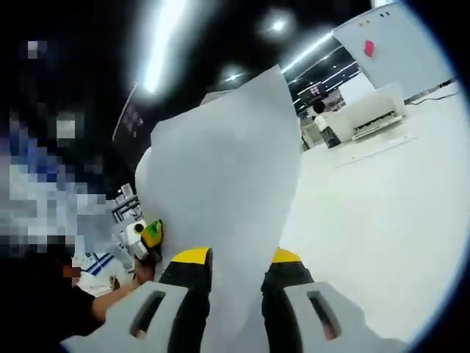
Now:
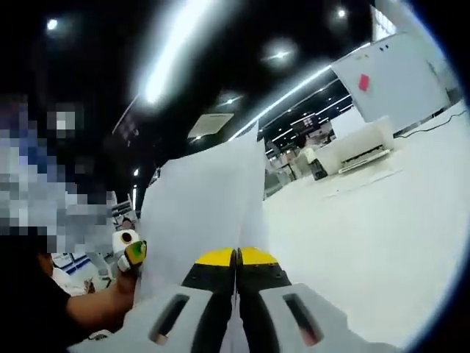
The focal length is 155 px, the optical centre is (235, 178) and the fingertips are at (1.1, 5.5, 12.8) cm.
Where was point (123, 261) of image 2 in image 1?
[140, 248]
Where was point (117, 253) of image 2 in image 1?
[132, 244]
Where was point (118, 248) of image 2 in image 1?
[133, 239]
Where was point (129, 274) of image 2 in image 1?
[146, 261]
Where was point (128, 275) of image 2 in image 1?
[145, 262]
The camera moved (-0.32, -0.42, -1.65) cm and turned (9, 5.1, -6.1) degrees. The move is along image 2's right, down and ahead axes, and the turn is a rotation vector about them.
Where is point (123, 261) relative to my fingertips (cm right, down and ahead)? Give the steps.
Same point in image 1: (140, 248)
Lens distortion: too large to triangulate
Depth by eye ≈ 16.1 cm
Right of the camera ≈ -16.7 cm
Down from the camera ≈ 12.4 cm
From the fingertips = (right, down, depth) - fingertips = (-16.7, 12.4, 16.1) - (1.1, 5.5, 12.8) = (-17.8, 6.9, 3.3) cm
Would the fingertips close on that exact spot? no
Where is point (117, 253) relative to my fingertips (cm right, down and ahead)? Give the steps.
Same point in image 1: (132, 244)
Lens distortion: too large to triangulate
Depth by eye ≈ 19.2 cm
Right of the camera ≈ -21.2 cm
Down from the camera ≈ 13.4 cm
From the fingertips = (right, down, depth) - fingertips = (-21.2, 13.4, 19.2) - (1.1, 5.5, 12.8) = (-22.3, 7.9, 6.4) cm
Would the fingertips close on that exact spot? no
